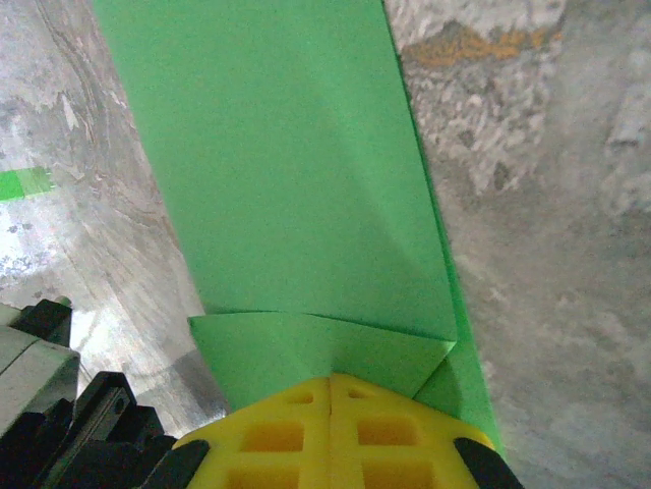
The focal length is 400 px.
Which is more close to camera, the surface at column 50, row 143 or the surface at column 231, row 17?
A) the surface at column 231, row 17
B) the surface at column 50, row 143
A)

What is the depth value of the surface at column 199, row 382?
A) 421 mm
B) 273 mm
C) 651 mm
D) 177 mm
D)

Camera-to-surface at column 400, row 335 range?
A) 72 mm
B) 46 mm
A)

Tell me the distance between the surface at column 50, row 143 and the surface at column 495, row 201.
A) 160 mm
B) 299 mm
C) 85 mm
B)

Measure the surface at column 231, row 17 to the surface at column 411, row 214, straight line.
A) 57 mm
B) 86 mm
A)

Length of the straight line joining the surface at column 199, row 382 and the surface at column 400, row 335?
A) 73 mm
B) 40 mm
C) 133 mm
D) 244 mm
C)

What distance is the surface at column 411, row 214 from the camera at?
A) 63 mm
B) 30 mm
A)

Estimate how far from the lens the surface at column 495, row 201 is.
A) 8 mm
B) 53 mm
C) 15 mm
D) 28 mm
B)

